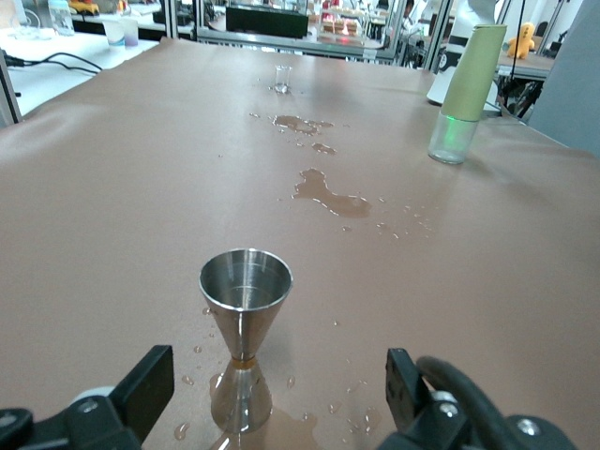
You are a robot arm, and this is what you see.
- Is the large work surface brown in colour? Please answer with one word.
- Yes.
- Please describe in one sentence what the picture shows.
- A shiny metal jigger stands between the gripper's black jaws on a brown surface with spilled liquid, while a small clear glass and a green object with a clear lower part stand farther back.
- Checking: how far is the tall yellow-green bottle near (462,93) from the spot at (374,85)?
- Approximately 651 millimetres
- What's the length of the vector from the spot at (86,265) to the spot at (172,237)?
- Approximately 88 millimetres
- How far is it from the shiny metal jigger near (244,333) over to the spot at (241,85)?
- Approximately 963 millimetres
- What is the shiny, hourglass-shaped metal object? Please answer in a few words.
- A metal jigger.
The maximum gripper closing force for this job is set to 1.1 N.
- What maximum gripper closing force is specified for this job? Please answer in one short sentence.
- The maximum gripper closing force is 1.1 N.
